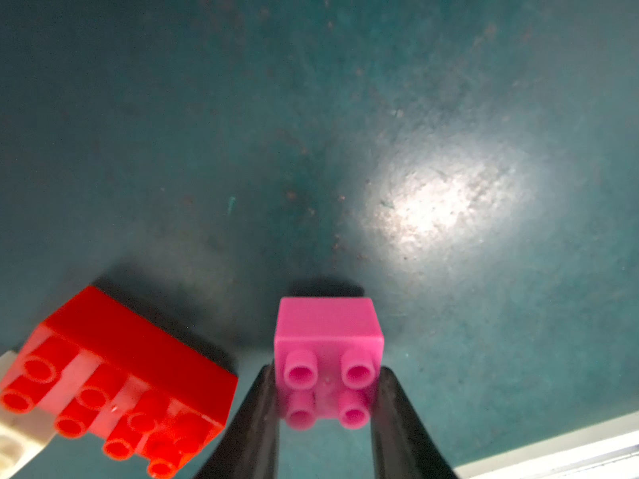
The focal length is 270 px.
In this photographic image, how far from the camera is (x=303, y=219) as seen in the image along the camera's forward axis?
85 millimetres

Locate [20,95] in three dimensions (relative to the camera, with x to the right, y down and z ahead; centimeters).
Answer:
(-7.9, -3.6, 7.3)

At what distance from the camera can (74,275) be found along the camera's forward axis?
9.3 centimetres

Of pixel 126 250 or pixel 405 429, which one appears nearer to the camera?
pixel 405 429

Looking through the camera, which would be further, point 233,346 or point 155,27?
point 233,346

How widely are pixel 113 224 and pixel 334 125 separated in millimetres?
74

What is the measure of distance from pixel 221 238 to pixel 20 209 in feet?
0.198

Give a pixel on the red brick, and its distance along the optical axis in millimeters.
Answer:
[133,343], 85 millimeters

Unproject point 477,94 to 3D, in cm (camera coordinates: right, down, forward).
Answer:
(4.3, -3.7, 7.2)

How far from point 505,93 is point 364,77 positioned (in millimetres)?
39

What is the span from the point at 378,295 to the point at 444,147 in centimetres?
5.0

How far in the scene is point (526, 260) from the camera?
91mm

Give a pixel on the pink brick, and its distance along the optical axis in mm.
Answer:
(327, 328), 78 mm

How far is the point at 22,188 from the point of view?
82mm

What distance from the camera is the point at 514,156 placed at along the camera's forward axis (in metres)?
0.078

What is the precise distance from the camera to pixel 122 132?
76mm

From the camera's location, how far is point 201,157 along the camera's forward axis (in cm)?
7.8

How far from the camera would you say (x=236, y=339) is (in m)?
0.103

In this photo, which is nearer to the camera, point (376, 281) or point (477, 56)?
point (477, 56)
